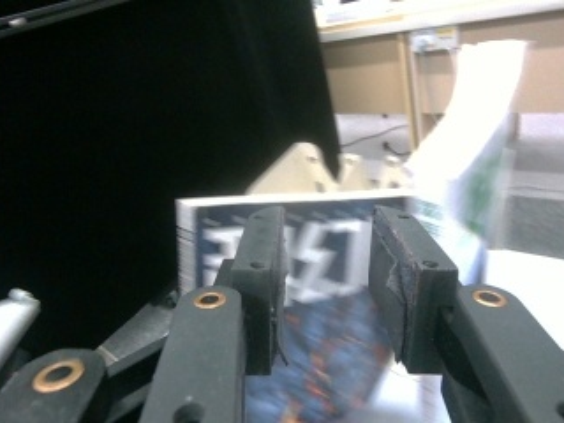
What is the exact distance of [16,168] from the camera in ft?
3.285

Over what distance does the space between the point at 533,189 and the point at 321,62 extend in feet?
3.311

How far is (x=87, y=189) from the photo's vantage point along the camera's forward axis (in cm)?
115.6

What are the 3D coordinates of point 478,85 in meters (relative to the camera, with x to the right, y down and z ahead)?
(0.113, -0.073, 0.216)

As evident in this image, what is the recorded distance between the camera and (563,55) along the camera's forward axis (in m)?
1.208

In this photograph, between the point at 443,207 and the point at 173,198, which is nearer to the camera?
the point at 443,207

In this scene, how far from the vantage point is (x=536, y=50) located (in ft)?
4.080

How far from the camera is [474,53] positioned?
0.845 ft

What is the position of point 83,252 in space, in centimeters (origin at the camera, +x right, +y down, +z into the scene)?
(-60.7, 12.7, 118.9)

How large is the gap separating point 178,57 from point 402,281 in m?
1.374

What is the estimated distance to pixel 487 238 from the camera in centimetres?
24.7

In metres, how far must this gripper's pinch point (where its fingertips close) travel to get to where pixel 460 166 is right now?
0.097

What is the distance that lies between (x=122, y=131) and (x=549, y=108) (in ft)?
4.786

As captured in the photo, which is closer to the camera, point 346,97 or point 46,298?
point 46,298

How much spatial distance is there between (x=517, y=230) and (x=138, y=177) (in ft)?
4.446

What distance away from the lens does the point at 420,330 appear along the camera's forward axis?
78 mm

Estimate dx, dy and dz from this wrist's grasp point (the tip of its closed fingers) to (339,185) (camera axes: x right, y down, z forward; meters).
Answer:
(0.058, -0.038, 0.352)

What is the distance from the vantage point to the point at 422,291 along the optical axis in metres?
0.076

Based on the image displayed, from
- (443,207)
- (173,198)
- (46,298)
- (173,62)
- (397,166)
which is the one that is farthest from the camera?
(173,198)

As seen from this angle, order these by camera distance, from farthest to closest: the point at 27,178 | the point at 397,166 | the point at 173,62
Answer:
the point at 173,62, the point at 27,178, the point at 397,166

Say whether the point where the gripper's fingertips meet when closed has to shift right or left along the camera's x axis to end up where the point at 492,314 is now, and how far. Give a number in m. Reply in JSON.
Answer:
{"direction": "right", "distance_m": 0.024}

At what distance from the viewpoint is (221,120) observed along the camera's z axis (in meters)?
1.486

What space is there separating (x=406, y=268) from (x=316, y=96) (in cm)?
140.6

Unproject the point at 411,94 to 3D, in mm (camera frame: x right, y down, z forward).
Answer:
(548, -494, 1597)

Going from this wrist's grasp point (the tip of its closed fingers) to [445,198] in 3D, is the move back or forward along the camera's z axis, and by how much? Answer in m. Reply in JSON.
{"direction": "forward", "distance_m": 0.056}

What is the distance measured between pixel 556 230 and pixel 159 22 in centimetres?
151.8

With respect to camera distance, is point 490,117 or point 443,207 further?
point 490,117
